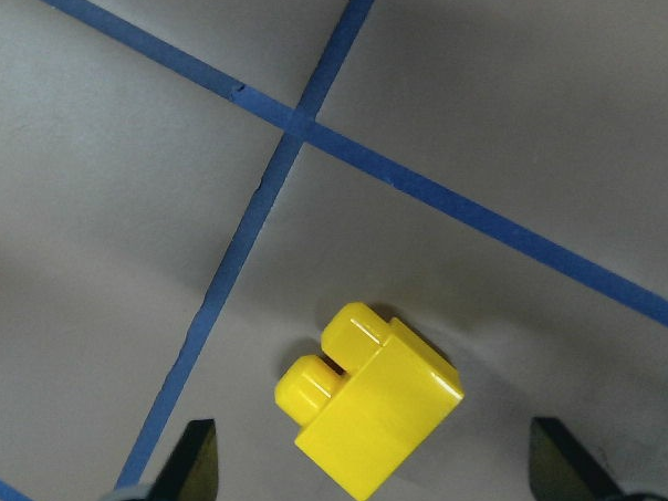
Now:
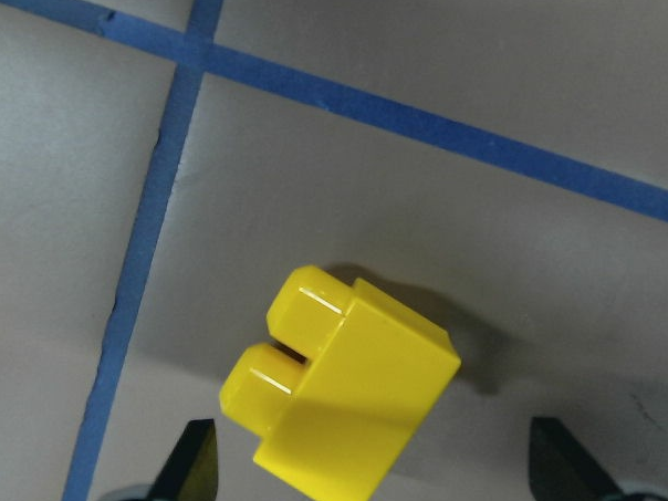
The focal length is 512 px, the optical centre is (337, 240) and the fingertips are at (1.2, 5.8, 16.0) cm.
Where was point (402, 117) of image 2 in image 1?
[449, 200]
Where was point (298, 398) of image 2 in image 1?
[335, 402]
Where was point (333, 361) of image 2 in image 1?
[367, 379]
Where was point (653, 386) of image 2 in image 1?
[617, 443]
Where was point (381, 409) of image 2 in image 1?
[399, 422]
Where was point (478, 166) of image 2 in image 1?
[502, 248]
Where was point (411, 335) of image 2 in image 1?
[431, 369]
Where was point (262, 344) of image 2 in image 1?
[314, 355]
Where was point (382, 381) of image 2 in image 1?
[403, 400]
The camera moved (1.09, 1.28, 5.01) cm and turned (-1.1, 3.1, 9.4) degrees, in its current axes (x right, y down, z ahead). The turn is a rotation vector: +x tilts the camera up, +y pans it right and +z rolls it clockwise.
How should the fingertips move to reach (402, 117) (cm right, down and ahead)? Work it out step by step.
In image 1: (449, 200)
Lens distortion: small
Corrected for the turn = (449, 200) rotated by (1.1, -3.1, -9.4) degrees = (412, 175)
Parallax in y = 175 - 117 = 58 px
Pixels from centre = 175 - 240 = -65 px
Depth = (focal length * move down - pixels from centre * move ahead) / parallax = (512 * 1.28 - (-65) * 5.01) / 58 = (655.36 - (-325.65)) / 58 = 981.01 / 58 = 16.9 cm
Right of the camera = (x - centre x) * depth / focal length = (402 - 337) * 16.9 / 512 = 2.1 cm
Down from the camera = (y - centre y) * depth / focal length = (117 - 240) * 16.9 / 512 = -4.1 cm
From the fingertips = (right, down, depth) - fingertips = (2.1, -4.1, 16.9) - (1.2, 5.8, 16.0) = (0.9, -9.9, 0.9) cm
Between the fingers? no
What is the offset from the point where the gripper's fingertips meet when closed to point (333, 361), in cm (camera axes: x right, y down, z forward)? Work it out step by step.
In image 1: (367, 379)
Lens distortion: small
Corrected for the turn = (367, 379) rotated by (1.1, -3.1, -9.4) degrees = (361, 364)
Parallax in x = 361 - 333 = 28 px
Pixels from centre = 361 - 337 = 24 px
Depth = (focal length * move right - pixels from centre * move ahead) / parallax = (512 * 1.09 - 24 * 5.01) / 28 = (558.08 - 120.24) / 28 = 437.84 / 28 = 15.6 cm
Right of the camera = (x - centre x) * depth / focal length = (333 - 337) * 15.6 / 512 = -0.1 cm
Down from the camera = (y - centre y) * depth / focal length = (361 - 240) * 15.6 / 512 = 3.7 cm
From the fingertips = (right, down, depth) - fingertips = (-0.1, 3.7, 15.6) - (1.2, 5.8, 16.0) = (-1.3, -2.1, -0.4) cm
Between the fingers? no
